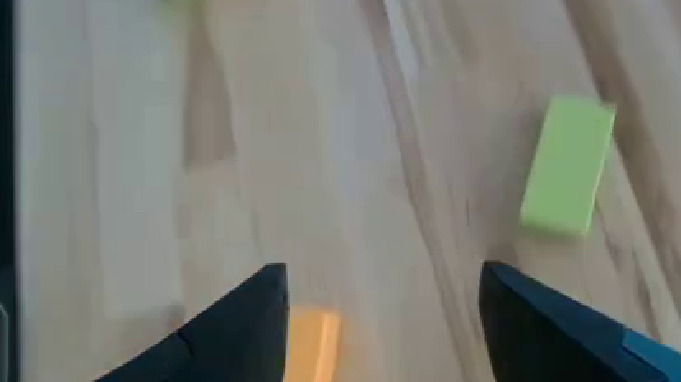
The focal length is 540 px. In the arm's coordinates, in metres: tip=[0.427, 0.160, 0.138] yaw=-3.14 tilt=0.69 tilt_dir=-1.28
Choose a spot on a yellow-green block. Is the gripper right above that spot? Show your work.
Yellow-green block: pixel (568, 165)
Going straight down, the gripper lands at: (436, 327)
Offset right in the picture ≈ 0.063 m
Offset up in the picture ≈ 0.070 m
Picture right, in the arm's axes = (cos(yaw), sin(yaw)) = (cos(-3.14), sin(-3.14)) = (-1.000, -0.002)
Picture up, in the arm's axes = (-sin(yaw), cos(yaw)) = (0.002, -1.000)
Move = offset right × picture right + offset up × picture up = 0.063 × (-1.000, -0.002) + 0.070 × (0.002, -1.000) = (-0.063, -0.070) m
Target = tip + move = (0.427, 0.160) + (-0.063, -0.070) = (0.364, 0.090) m
Length of the move = √((-0.063)² + (-0.070)²) = 0.094 m
Lined up (within 0.02 m)? 0.094 ≥ 0.02, so no
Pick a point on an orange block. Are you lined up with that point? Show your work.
Orange block: pixel (303, 381)
Going straight down, the gripper lands at: (436, 327)
Offset right in the picture ≈ -0.052 m
Offset up in the picture ≈ -0.023 m
Picture right, in the arm's axes = (cos(yaw), sin(yaw)) = (cos(-3.14), sin(-3.14)) = (-1.000, -0.002)
Picture up, in the arm's axes = (-sin(yaw), cos(yaw)) = (0.002, -1.000)
Move = offset right × picture right + offset up × picture up = -0.052 × (-1.000, -0.002) + (-0.023) × (0.002, -1.000) = (0.052, 0.023) m
Target = tip + move = (0.427, 0.160) + (0.052, 0.023) = (0.479, 0.183) m
Length of the move = √(0.052² + 0.023²) = 0.057 m
Lined up (within 0.02 m)? 0.057 ≥ 0.02, so no
